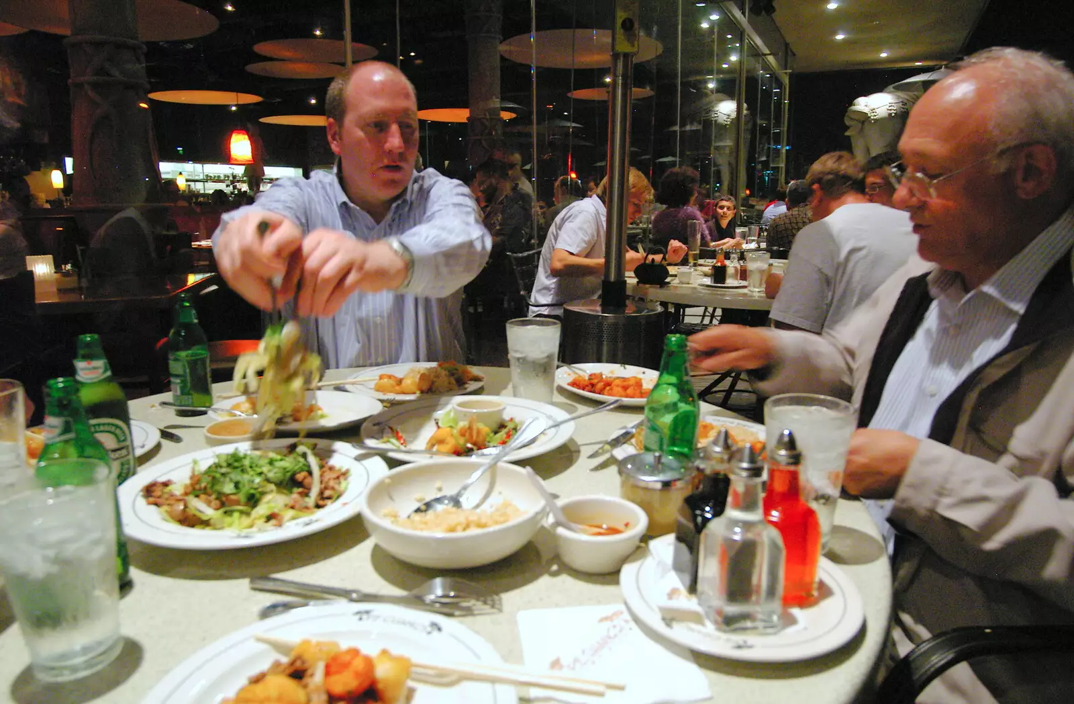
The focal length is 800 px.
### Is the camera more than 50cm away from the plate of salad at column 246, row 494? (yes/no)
Yes.

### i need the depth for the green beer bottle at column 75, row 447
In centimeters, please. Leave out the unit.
68.7

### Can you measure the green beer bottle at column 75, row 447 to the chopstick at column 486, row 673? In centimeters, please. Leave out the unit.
41.9

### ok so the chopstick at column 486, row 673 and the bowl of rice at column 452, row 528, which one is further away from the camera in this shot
bowl of rice

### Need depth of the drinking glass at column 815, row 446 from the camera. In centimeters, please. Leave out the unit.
73.5

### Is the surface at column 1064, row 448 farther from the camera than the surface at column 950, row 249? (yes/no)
No.

